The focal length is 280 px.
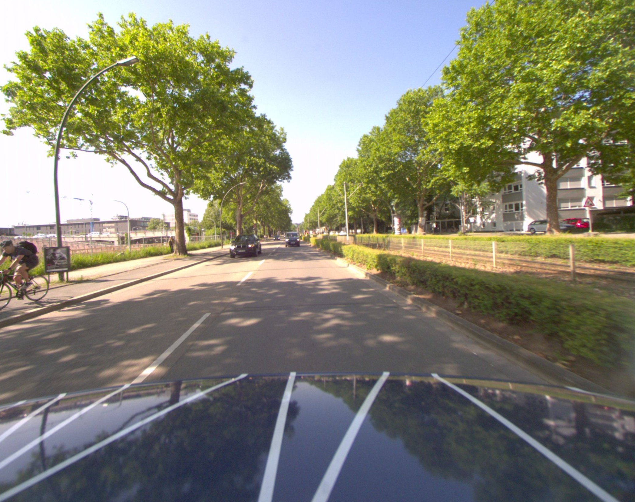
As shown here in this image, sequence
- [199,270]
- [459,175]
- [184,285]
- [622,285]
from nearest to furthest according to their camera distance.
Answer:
[622,285] < [184,285] < [199,270] < [459,175]

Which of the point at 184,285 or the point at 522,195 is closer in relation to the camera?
the point at 184,285

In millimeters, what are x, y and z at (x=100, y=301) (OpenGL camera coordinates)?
(-6614, -1539, -7870)

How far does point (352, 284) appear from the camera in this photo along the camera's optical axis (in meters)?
9.07

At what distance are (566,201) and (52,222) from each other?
55.3 metres

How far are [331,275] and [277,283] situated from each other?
8.10 feet

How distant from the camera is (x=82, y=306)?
7.40 meters

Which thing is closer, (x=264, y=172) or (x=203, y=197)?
(x=264, y=172)

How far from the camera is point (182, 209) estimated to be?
20.8 meters

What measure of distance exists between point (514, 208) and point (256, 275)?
4551 cm

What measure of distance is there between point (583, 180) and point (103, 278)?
5644 cm

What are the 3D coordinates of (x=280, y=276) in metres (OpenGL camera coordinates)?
(-1.51, -0.99, -10.65)

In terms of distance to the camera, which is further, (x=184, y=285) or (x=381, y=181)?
(x=381, y=181)

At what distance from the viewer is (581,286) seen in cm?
735

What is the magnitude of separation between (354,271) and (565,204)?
150ft

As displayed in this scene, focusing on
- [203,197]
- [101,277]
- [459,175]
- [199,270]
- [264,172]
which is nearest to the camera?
[101,277]

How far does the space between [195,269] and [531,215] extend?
4548cm

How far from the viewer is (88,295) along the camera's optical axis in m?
8.15

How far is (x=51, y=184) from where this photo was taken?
915 cm

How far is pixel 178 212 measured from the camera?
2057cm

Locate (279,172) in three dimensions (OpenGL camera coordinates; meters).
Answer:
(-5.63, 11.24, -38.61)

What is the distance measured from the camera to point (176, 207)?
20486 millimetres

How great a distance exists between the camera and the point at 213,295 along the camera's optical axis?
7842 mm
